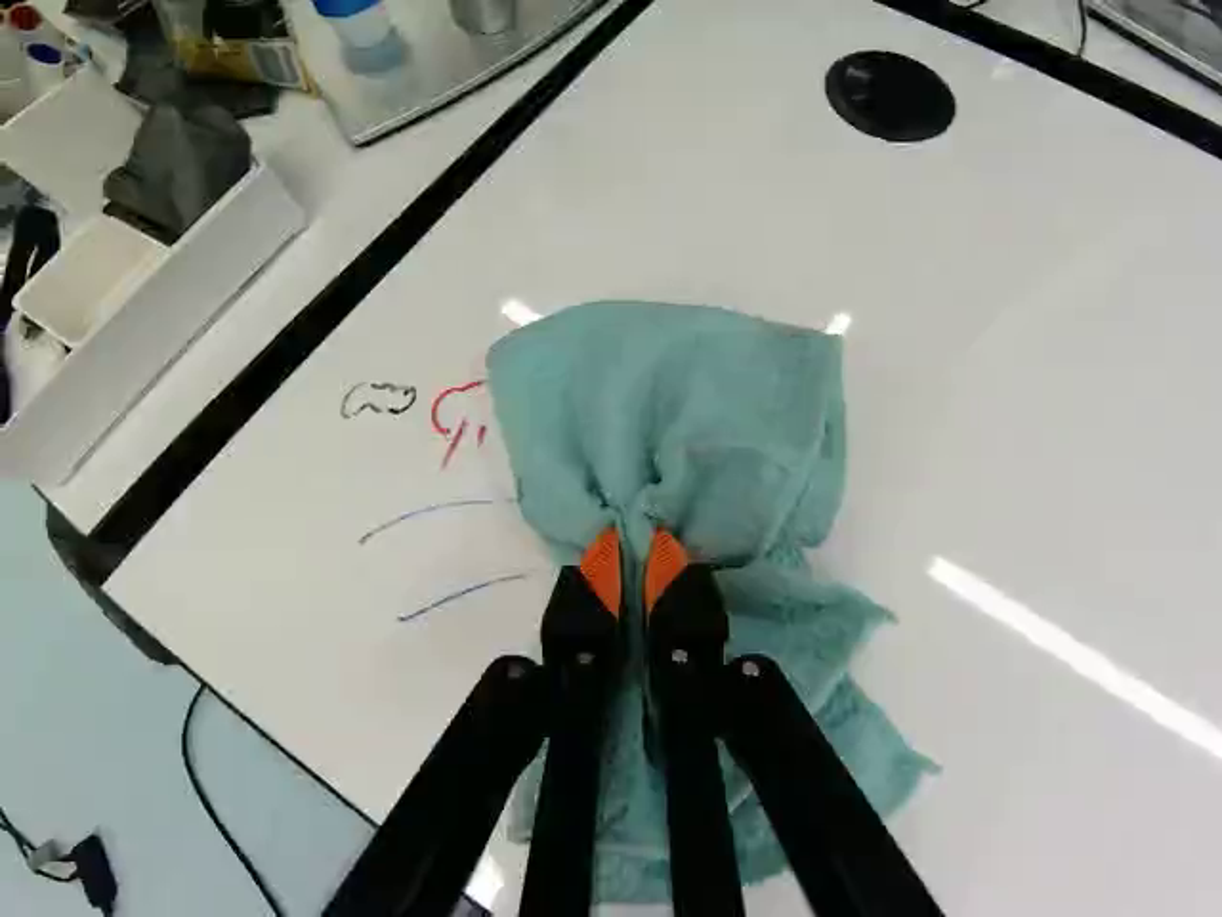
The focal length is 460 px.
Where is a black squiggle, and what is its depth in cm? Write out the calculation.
Position in the image: (377, 398)
Edge pixels: (339, 402), (417, 396)
Size in pixels = √((417 - 339)² + (402 - 396)²) = 78 px
True size ≈ 4.0 cm
Depth = focal length · true size / size in pixels = 460 · 4.0 / 78 = 23.6 cm
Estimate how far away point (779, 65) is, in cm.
31.3
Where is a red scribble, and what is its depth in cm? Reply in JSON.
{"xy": [455, 407], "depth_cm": 23.4}
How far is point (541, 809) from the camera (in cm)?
9.1
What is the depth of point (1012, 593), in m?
0.209
